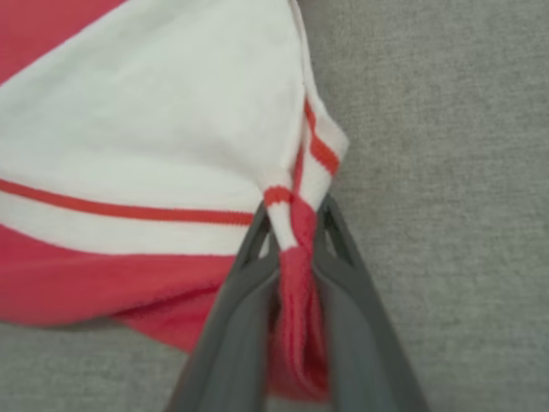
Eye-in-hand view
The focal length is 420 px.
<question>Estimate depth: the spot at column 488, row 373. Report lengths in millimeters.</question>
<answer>Roughly 86 millimeters from the viewpoint.</answer>
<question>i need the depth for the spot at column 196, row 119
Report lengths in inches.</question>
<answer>About 5 inches.</answer>
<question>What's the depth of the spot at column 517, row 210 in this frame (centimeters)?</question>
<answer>Depth: 10 centimeters.</answer>
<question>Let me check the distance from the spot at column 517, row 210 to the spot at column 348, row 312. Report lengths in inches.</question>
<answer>It comes to 2 inches.</answer>
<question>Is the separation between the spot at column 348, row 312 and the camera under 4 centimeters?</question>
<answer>No.</answer>
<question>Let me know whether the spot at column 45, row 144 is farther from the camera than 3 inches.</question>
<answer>Yes.</answer>
